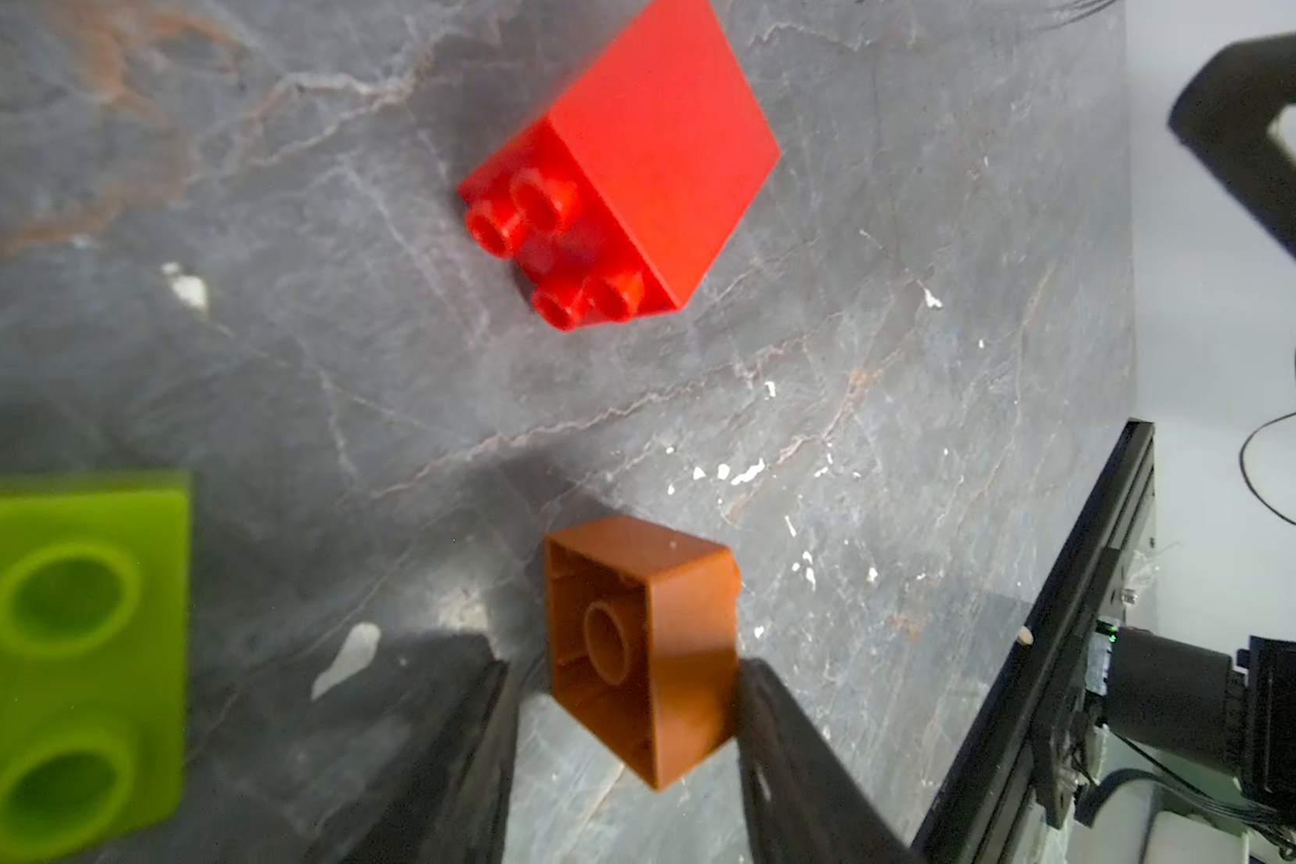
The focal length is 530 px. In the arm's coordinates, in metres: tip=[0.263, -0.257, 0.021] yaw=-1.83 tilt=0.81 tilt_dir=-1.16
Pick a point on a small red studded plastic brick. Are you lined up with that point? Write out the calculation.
Small red studded plastic brick: at (612, 200)
Going straight down, the gripper lands at: (622, 695)
Offset right in the image ≈ -0.016 m
Offset up in the image ≈ 0.076 m
Image right, in the arm's axes = (cos(yaw), sin(yaw)) = (cos(-1.83), sin(-1.83)) = (-0.256, -0.967)
Image up, in the arm's axes = (-sin(yaw), cos(yaw)) = (0.967, -0.256)
Move = offset right × image right + offset up × image up = -0.016 × (-0.256, -0.967) + 0.076 × (0.967, -0.256) = (0.078, -0.004) m
Target = tip + move = (0.263, -0.257) + (0.078, -0.004) = (0.341, -0.261) m
Distance to move = √(0.078² + (-0.004)²) = 0.078 m
Lined up (within 0.02 m)? 0.078 ≥ 0.02, so no
